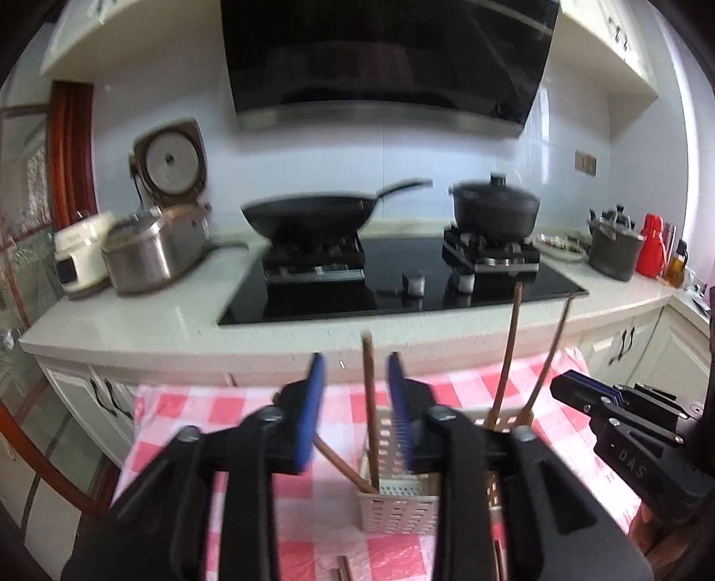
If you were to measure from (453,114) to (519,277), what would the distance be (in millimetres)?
514

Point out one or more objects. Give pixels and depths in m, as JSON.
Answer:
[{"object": "white slotted basket", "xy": [393, 509], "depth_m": 0.159}]

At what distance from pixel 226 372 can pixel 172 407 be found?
0.13 meters

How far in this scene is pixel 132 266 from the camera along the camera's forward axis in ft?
1.59

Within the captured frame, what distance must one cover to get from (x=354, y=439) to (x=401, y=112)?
79.4cm

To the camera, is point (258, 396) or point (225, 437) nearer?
point (225, 437)

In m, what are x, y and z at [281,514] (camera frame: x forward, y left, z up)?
(0.233, 0.086, -0.252)

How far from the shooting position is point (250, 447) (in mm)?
63

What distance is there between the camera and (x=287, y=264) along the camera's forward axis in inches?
21.84

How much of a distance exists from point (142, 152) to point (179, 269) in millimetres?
439

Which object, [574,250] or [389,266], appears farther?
[574,250]

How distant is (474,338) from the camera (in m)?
0.39

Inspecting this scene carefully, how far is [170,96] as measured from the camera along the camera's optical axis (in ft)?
1.97

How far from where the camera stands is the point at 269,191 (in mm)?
819

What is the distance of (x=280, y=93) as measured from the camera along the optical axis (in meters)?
0.57

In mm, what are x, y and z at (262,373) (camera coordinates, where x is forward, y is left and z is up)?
(401, 146, -124)

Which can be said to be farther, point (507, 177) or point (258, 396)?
point (507, 177)

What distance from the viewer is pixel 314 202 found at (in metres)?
0.69
